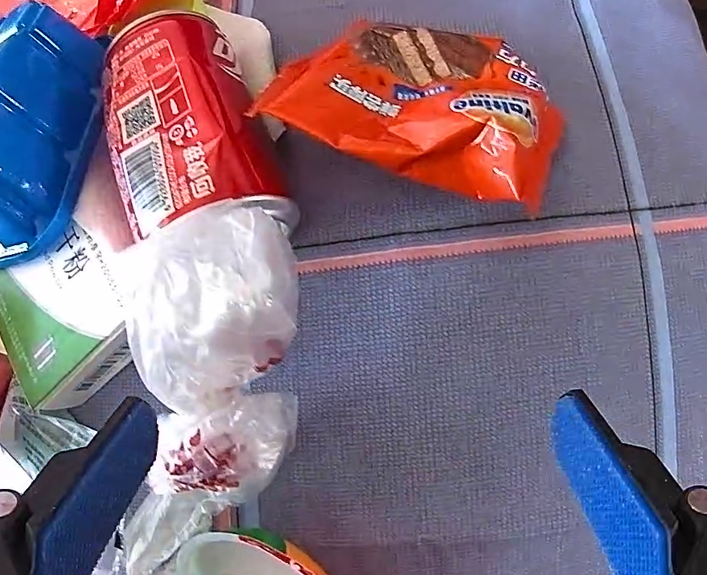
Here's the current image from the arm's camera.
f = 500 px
(1) Could you check if pixel (411, 268) is closer to the camera than 0.38 m? True or false?
Solution: True
(2) Which is the more faraway one, pixel (322, 6) or pixel (439, 453)?
Solution: Pixel (322, 6)
(3) Could you tell me how far apart pixel (275, 315) and pixel (322, 6) really are? Report lengths in meters.
Solution: 0.16 m
